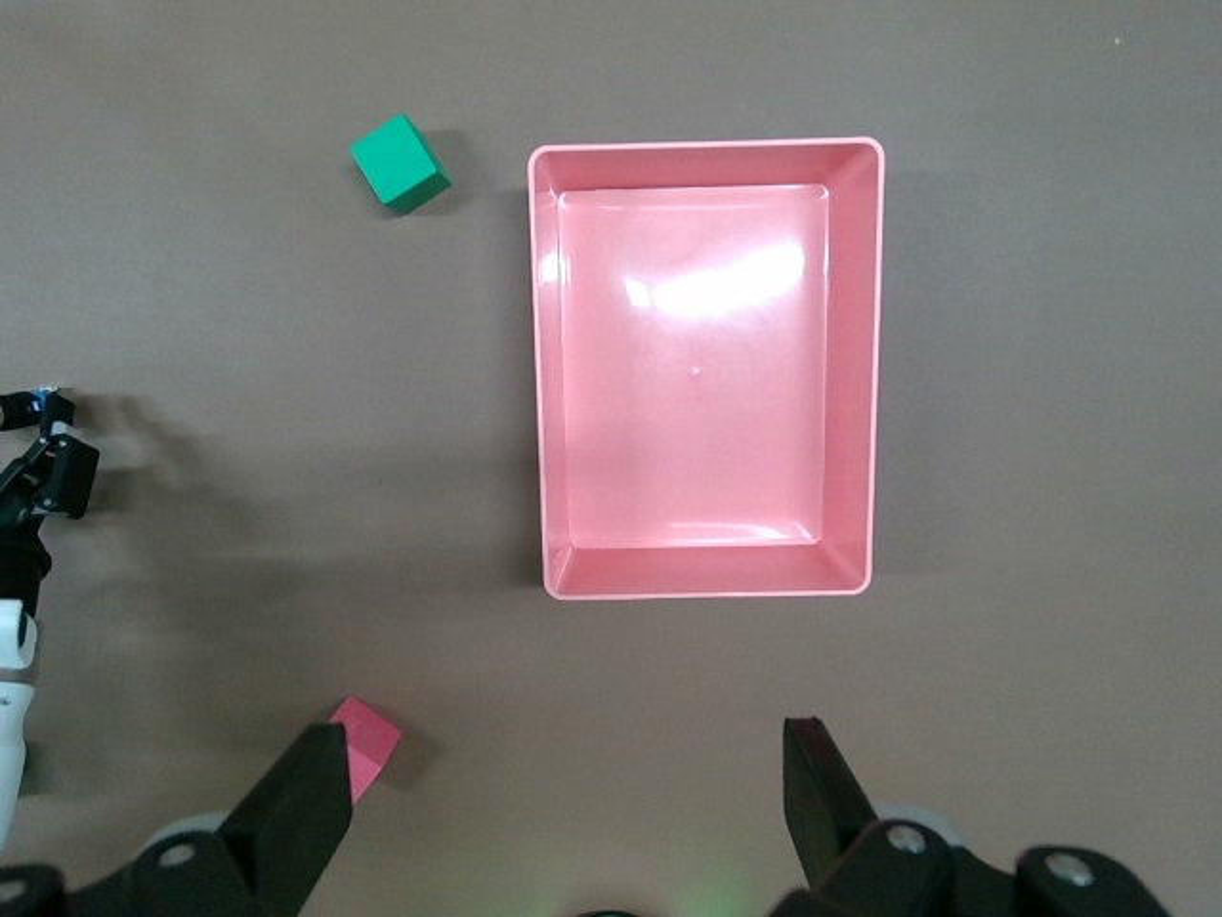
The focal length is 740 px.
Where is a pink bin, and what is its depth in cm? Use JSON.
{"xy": [707, 149], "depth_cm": 50.3}
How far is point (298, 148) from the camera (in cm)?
58.8
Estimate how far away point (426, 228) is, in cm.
59.8
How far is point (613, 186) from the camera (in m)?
0.580
